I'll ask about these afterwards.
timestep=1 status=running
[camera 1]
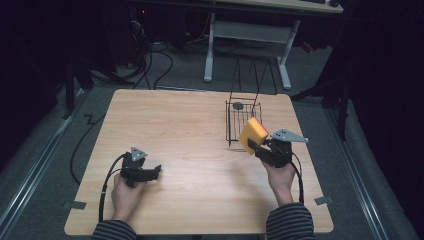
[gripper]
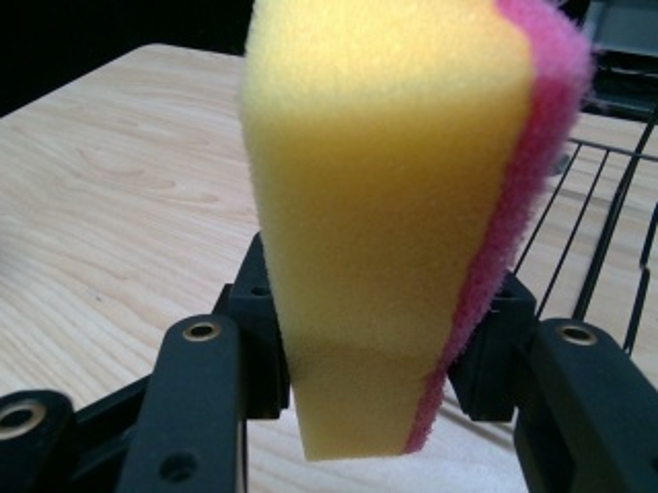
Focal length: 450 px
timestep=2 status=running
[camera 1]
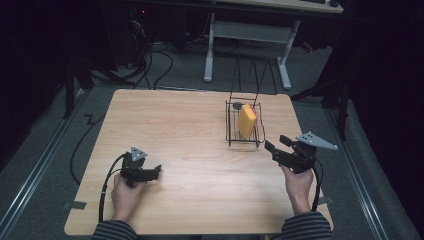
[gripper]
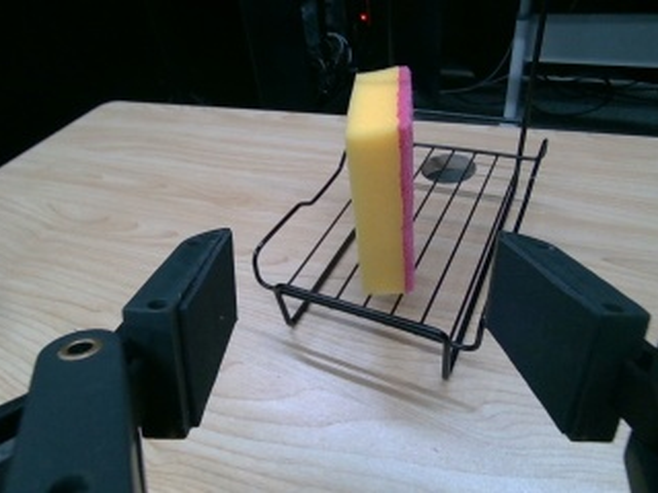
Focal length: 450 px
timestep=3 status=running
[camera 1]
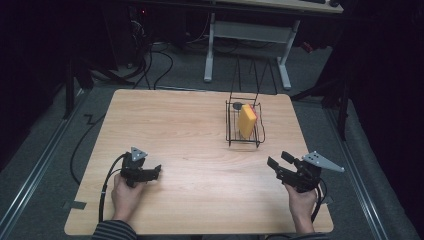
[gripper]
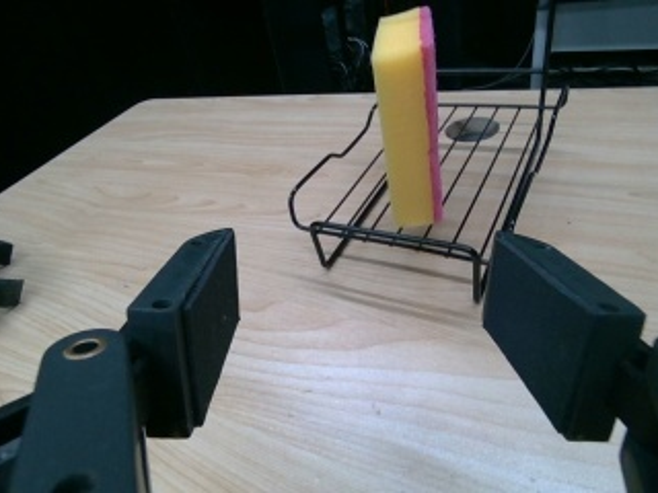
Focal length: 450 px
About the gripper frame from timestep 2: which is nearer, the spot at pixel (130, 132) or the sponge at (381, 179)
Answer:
the sponge at (381, 179)
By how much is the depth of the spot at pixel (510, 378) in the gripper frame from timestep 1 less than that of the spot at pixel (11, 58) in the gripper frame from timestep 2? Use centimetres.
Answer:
89.5 centimeters
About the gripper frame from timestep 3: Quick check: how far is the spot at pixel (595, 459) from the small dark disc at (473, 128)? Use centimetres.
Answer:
roughly 30.9 centimeters
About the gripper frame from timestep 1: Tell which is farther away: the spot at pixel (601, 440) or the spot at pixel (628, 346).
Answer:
the spot at pixel (628, 346)
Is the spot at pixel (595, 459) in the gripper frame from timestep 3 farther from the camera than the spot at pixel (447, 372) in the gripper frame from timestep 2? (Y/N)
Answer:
N
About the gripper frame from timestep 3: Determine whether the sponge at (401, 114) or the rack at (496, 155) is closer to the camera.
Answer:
the sponge
